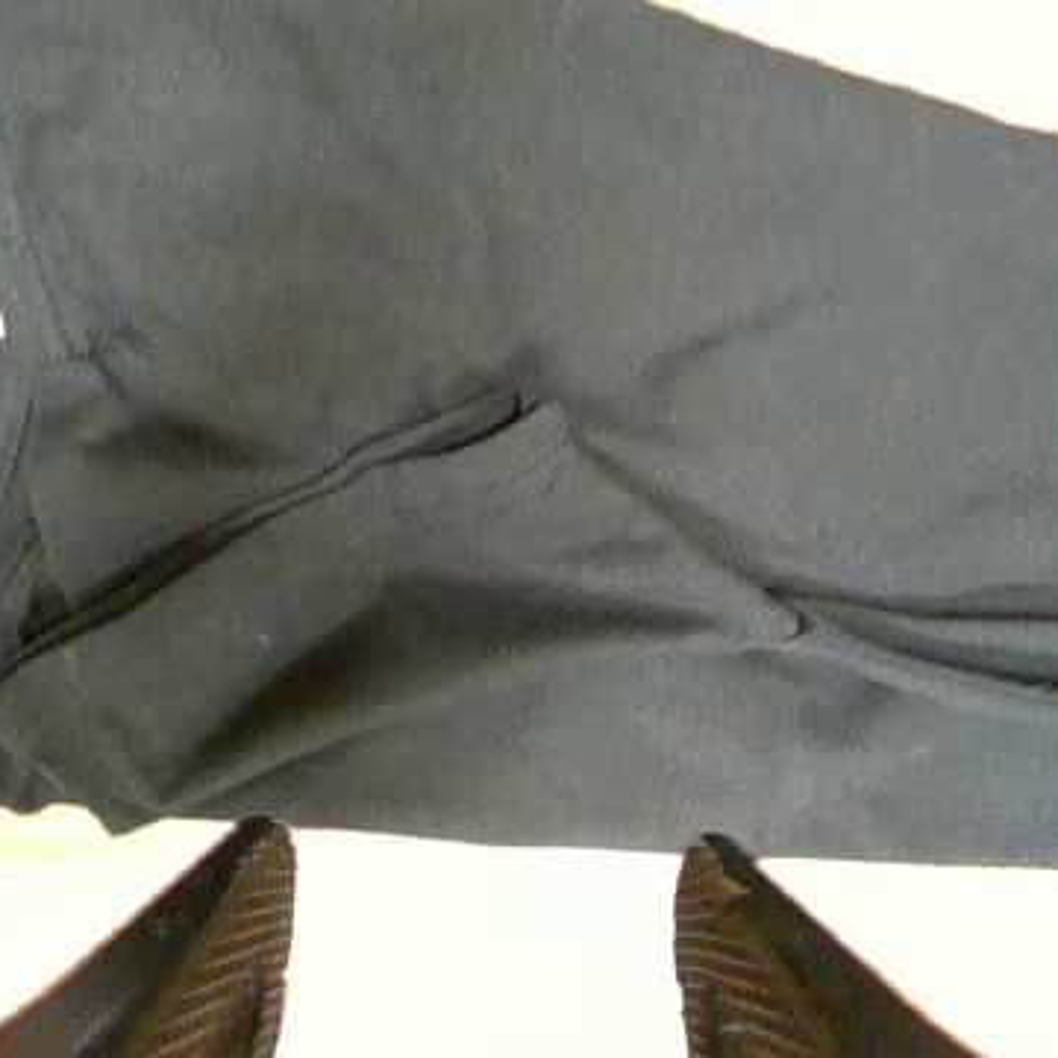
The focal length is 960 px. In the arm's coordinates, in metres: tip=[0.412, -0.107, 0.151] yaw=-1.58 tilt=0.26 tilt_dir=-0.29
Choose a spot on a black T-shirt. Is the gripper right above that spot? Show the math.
Black T-shirt: pixel (636, 445)
Spot straight below the gripper: (443, 535)
Offset right in the picture ≈ 0.050 m
Offset up in the picture ≈ 0.024 m
Picture right, in the arm's axes = (cos(yaw), sin(yaw)) = (cos(-1.58), sin(-1.58)) = (-0.009, -1.000)
Picture up, in the arm's axes = (-sin(yaw), cos(yaw)) = (1.000, -0.009)
Move = offset right · picture right + offset up · picture up = 0.050 · (-0.009, -1.000) + 0.024 · (1.000, -0.009) = (0.024, -0.050) m
Goal = tip + move = (0.412, -0.107) + (0.024, -0.050) = (0.436, -0.157) m
Distance to move = √(0.024² + (-0.050)²) = 0.055 m
Lined up (within 0.02 m)? 0.055 ≥ 0.02, so no
